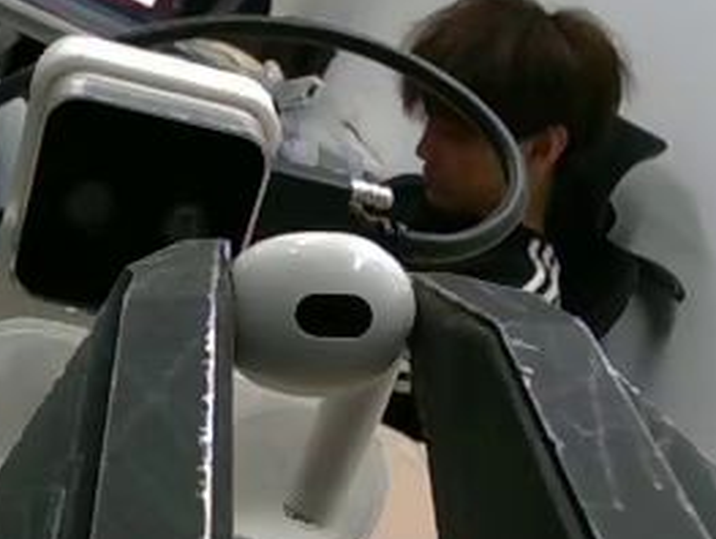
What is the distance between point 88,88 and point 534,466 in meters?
0.129

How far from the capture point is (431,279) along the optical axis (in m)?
0.105

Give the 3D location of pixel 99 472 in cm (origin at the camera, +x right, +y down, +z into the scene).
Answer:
(-1.6, 1.2, 6.4)

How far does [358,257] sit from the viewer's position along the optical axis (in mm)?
105

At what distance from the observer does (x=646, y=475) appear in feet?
0.227

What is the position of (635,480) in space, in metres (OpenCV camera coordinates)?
(0.017, 0.013, 0.069)

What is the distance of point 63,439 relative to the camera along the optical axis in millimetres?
68

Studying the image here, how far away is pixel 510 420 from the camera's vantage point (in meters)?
0.075

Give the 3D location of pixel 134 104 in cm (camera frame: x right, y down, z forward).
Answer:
(-3.8, -2.8, 18.0)

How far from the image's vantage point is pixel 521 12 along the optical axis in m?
1.195

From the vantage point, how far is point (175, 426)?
2.65 inches

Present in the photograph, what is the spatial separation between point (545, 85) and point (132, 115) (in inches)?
41.24

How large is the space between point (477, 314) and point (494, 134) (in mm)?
195

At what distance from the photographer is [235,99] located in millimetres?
189

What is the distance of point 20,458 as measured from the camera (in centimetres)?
6.7
